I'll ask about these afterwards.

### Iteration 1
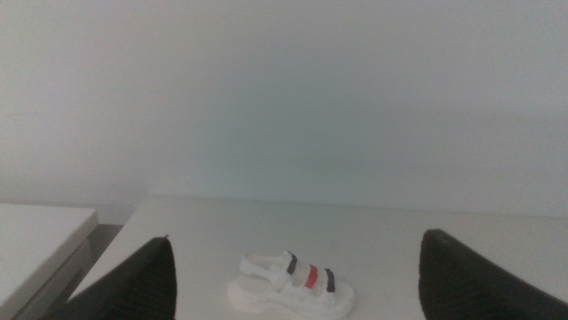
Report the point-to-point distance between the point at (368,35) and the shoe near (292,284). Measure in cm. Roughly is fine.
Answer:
37 cm

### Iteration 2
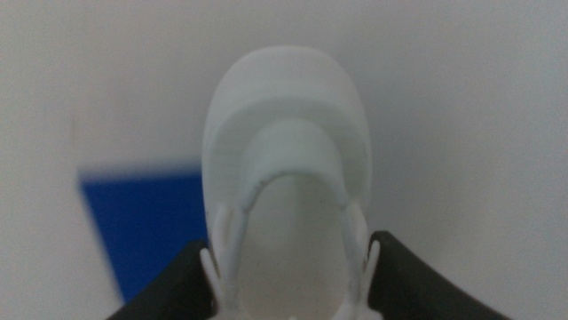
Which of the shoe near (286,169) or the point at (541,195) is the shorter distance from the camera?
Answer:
the shoe near (286,169)
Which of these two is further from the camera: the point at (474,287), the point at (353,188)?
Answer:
the point at (474,287)
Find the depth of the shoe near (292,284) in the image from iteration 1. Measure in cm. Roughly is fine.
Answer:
41 cm
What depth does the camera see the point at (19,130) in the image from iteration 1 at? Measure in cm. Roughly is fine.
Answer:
64 cm
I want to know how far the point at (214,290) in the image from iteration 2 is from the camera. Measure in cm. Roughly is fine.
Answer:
10 cm
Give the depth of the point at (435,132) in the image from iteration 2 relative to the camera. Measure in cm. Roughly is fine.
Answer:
18 cm
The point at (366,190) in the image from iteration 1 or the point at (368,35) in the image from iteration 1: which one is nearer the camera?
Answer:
the point at (368,35) in the image from iteration 1
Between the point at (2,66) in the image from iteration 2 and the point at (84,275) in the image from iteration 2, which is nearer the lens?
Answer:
the point at (2,66) in the image from iteration 2
